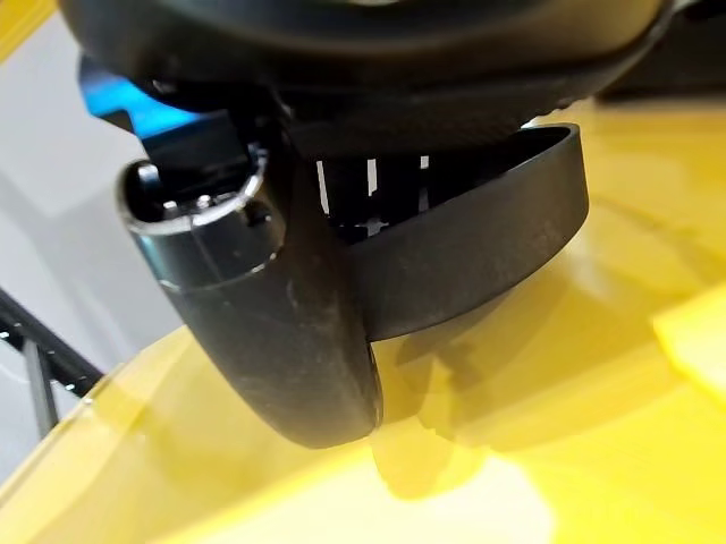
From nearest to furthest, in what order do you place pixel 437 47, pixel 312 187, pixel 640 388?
pixel 437 47 < pixel 312 187 < pixel 640 388

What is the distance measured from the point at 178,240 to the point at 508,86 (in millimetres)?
61

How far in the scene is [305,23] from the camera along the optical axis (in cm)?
4.4

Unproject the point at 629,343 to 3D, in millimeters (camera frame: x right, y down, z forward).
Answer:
(93, 22, 120)

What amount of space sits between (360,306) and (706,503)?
9.0 cm

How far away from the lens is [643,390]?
0.342 feet

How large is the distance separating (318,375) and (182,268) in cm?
3.8

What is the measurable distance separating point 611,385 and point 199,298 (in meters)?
0.124

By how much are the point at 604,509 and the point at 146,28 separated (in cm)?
13.2

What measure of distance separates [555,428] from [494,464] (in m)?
0.022

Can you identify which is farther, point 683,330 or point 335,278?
point 683,330

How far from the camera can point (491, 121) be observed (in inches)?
2.43

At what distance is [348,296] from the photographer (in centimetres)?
8.4

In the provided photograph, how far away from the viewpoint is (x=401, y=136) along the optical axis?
2.51 inches

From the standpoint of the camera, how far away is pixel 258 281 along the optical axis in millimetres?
67

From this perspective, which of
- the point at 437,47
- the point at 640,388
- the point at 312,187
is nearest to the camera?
the point at 437,47

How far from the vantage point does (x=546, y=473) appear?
9.9 centimetres

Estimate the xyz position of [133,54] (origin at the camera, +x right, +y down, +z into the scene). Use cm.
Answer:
(-3.2, -3.2, 4.8)

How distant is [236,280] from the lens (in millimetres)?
66

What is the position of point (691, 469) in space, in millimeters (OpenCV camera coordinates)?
(80, 46, 81)

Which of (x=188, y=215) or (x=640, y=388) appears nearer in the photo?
(x=188, y=215)

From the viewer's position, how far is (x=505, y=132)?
6.6cm

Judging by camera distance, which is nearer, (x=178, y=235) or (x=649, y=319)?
(x=178, y=235)
